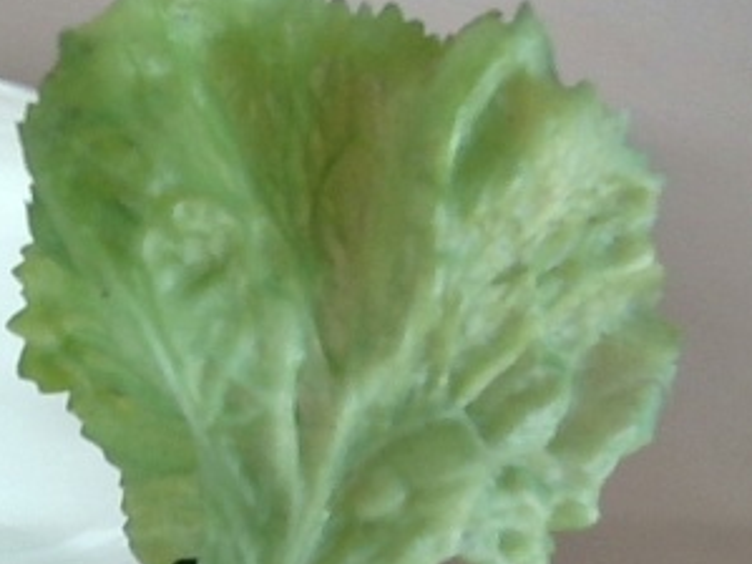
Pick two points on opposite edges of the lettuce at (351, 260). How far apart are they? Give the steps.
Actual size ≈ 8.7 cm
Edges: (85, 429), (599, 103)
Apparent size = sqrt((599 - 85)^2 + (429 - 103)^2) = 609 px
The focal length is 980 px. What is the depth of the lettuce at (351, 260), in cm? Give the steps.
Distance from the camera = focal length * actual size / apparent size = 980 * 8.7 / 609 = 14.0 cm
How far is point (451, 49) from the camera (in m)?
0.13
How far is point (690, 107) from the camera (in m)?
0.31
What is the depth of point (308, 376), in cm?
13.2
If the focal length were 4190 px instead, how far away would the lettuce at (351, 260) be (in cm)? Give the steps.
Distance from the camera = focal length * actual size / apparent size = 4190 * 8.7 / 609 = 59.9 cm
